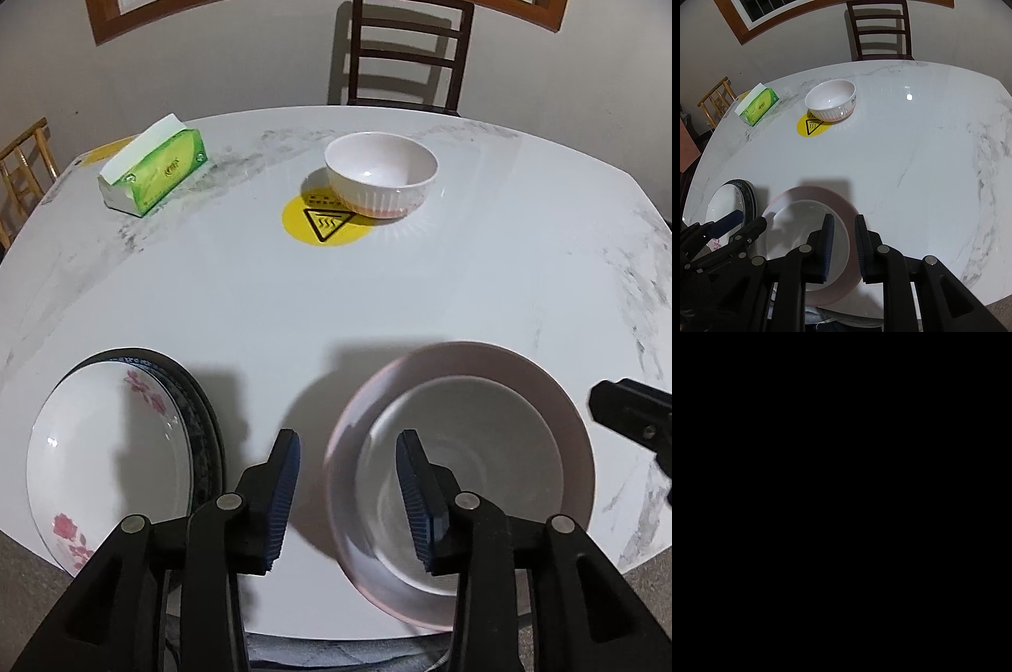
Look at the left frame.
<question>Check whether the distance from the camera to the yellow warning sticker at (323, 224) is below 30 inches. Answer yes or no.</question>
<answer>Yes</answer>
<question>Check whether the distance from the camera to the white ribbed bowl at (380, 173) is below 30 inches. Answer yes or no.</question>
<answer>Yes</answer>
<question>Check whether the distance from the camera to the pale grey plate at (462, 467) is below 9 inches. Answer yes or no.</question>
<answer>Yes</answer>
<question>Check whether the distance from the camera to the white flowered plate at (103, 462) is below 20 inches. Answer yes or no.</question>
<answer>Yes</answer>
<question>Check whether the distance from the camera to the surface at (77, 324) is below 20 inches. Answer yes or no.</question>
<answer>Yes</answer>
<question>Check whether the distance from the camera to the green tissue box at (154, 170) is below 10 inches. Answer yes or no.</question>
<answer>No</answer>
